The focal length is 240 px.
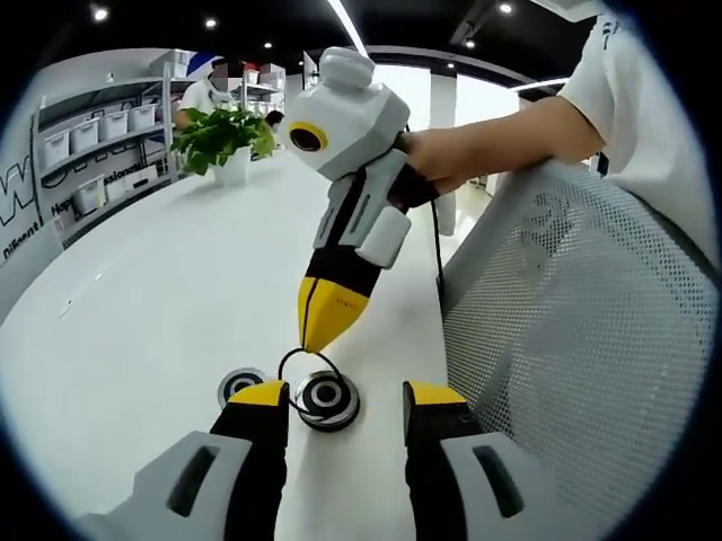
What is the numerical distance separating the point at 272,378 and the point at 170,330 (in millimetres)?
133

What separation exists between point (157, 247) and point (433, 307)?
48.5cm

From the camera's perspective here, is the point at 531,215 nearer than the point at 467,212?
Yes

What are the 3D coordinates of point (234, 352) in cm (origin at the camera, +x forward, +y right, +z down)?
(18.3, -10.7, 6.8)

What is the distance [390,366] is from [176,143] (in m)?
0.85

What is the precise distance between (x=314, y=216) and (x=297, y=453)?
39.0 cm

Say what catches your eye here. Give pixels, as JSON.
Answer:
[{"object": "rubber ring", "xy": [297, 358]}]

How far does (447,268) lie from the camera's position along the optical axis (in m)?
0.29

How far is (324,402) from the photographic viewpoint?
0.447 feet

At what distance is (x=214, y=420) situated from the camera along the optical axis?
12.8 centimetres

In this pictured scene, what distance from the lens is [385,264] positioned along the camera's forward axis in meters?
0.14

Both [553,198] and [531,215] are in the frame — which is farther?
[531,215]

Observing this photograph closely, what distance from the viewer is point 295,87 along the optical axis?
160.87 inches

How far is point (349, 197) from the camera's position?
16.7cm

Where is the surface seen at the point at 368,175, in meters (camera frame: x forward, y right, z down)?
(0.146, 0.008, -0.065)

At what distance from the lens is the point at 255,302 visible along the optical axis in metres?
0.24

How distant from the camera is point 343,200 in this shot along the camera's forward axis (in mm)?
168

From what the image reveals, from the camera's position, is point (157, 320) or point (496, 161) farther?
point (157, 320)
